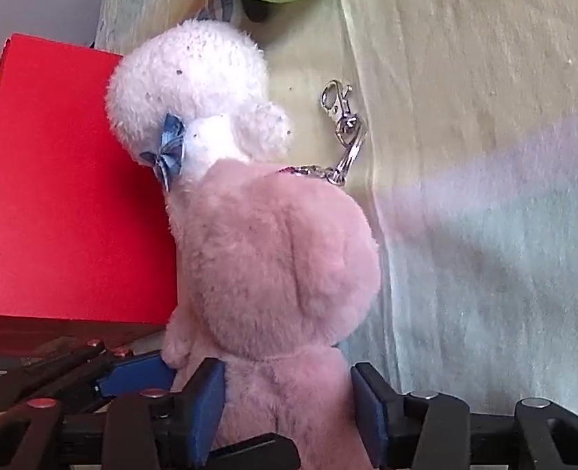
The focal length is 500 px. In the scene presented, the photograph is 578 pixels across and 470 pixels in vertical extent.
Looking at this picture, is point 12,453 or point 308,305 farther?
point 308,305

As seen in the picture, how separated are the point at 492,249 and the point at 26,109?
284mm

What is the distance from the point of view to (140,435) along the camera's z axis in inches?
3.03

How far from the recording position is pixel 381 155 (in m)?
0.172

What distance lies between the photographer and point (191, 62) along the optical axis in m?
0.198

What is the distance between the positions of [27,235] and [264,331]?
0.634ft

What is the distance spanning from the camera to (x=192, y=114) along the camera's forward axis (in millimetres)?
205

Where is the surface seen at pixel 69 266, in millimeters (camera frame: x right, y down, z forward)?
(-129, 18, 281)

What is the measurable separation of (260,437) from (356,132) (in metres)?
0.111

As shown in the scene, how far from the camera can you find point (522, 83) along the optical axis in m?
0.126

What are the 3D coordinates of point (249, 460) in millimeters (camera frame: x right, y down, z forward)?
(-11, 63, 134)

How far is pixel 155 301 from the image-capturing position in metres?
0.306

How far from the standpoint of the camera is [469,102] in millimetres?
142

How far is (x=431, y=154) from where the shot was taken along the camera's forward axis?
153 millimetres

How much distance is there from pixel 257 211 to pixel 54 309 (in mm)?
181

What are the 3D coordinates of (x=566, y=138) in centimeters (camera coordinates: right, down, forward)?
(7.0, -2.4, 11.4)

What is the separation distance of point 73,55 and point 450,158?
0.280 metres

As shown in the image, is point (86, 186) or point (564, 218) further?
point (86, 186)

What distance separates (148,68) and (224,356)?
0.126 metres

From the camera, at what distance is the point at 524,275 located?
12.1 cm

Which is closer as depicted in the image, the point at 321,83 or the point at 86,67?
the point at 321,83

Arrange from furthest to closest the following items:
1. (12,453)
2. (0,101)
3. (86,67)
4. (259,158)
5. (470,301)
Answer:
(86,67)
(0,101)
(259,158)
(470,301)
(12,453)

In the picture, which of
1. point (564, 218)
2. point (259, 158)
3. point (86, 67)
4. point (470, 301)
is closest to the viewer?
point (564, 218)
